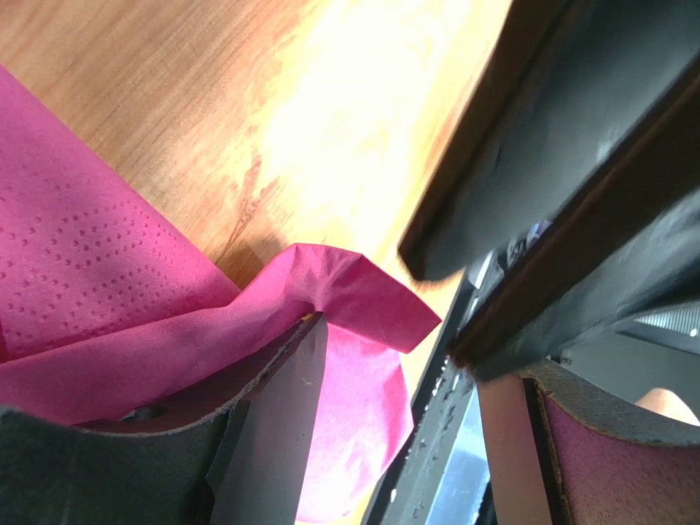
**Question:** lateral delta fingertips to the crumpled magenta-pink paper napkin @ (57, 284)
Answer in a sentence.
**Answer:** The left/right displacement of the crumpled magenta-pink paper napkin @ (57, 284) relative to the tool tip is 5.0 centimeters to the left.

